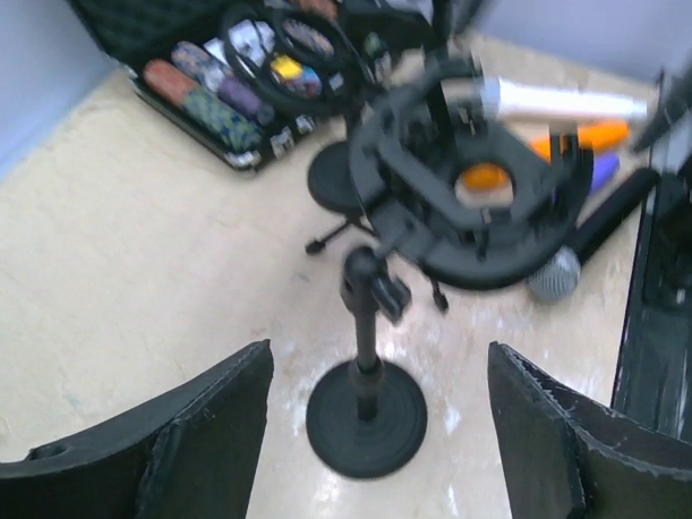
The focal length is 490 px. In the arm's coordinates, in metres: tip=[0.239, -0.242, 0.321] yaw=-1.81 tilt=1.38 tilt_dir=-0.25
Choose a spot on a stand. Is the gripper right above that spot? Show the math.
Stand: pixel (346, 435)
Going straight down, the gripper lands at: (380, 487)
Gap right in the picture ≈ -0.030 m
Gap up in the picture ≈ 0.040 m
Picture right, in the arm's axes = (cos(yaw), sin(yaw)) = (cos(-1.81), sin(-1.81)) = (-0.237, -0.972)
Picture up, in the arm's axes = (-sin(yaw), cos(yaw)) = (0.972, -0.237)
Move = gap right × picture right + gap up × picture up = -0.030 × (-0.237, -0.972) + 0.040 × (0.972, -0.237) = (0.046, 0.020) m
New position = tip + move = (0.239, -0.242) + (0.046, 0.020) = (0.285, -0.222) m
Distance to move = √(0.046² + 0.020²) = 0.050 m
Lined up (within 0.02 m)? 0.050 ≥ 0.02, so no
